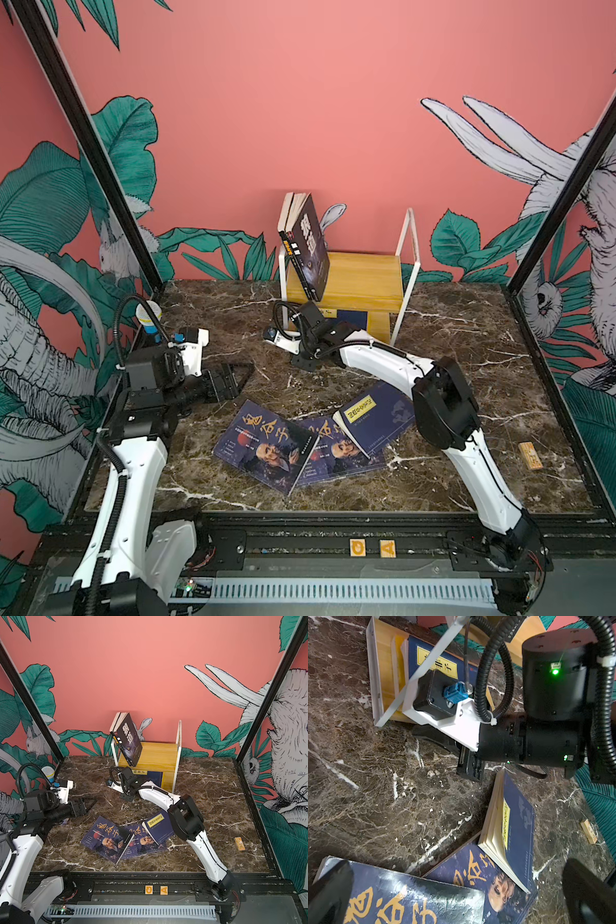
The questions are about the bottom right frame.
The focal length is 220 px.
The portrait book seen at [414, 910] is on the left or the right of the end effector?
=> Left.
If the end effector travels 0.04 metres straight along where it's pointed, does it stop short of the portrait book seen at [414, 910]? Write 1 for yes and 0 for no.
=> 1
